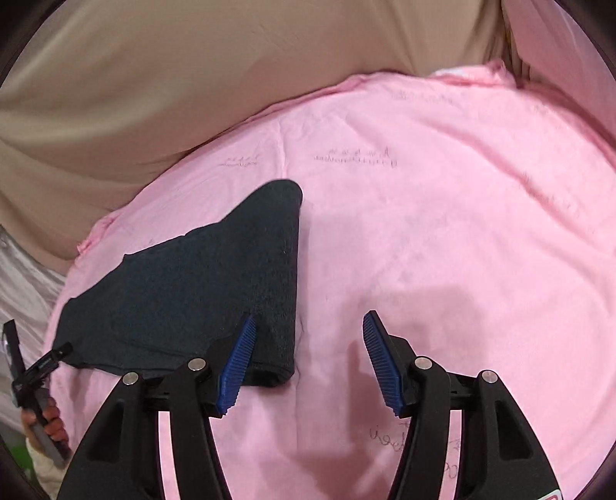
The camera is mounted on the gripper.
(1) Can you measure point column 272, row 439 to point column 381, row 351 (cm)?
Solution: 9 centimeters.
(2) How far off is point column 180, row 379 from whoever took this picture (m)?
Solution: 0.07 meters.
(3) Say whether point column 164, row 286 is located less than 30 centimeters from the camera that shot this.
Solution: Yes.
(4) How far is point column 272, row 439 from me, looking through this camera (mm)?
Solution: 114 millimeters.
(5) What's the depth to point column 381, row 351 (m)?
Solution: 0.09 meters.
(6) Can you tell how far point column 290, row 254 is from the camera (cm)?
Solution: 18 centimeters.
